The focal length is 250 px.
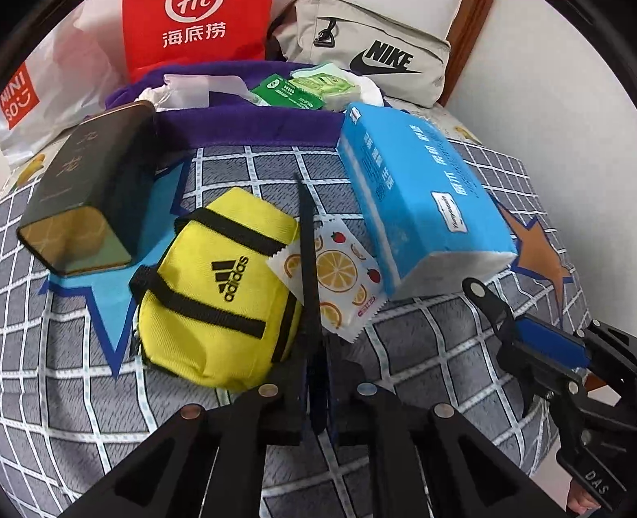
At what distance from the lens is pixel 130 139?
11.3cm

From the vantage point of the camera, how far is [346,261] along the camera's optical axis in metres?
0.149

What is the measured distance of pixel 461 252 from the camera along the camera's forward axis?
0.111m

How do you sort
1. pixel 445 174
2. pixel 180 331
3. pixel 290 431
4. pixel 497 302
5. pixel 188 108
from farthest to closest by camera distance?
pixel 188 108 → pixel 445 174 → pixel 497 302 → pixel 180 331 → pixel 290 431

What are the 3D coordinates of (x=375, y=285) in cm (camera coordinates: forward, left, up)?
(15.1, -3.5, -1.6)

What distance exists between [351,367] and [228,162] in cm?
17.9

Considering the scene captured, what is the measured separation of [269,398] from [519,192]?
0.449 metres

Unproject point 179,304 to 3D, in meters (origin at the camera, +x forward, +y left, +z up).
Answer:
(0.097, 0.062, -0.019)

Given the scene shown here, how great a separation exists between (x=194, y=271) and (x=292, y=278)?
0.159ft

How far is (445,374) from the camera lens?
130mm

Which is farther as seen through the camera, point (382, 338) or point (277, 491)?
point (382, 338)

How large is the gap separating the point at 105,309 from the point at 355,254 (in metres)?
0.163

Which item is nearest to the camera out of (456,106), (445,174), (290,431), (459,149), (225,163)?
(290,431)

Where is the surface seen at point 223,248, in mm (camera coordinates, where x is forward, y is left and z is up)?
(118, 47, 6)

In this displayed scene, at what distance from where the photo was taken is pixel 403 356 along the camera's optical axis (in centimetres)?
13.1

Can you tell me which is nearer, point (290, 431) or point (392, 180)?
point (290, 431)

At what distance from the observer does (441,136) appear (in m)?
0.178

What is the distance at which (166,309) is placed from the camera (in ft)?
0.305

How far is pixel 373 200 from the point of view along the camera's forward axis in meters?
0.162

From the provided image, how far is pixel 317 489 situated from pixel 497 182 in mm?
403

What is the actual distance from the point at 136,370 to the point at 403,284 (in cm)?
15.2

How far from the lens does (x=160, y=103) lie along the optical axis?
174mm
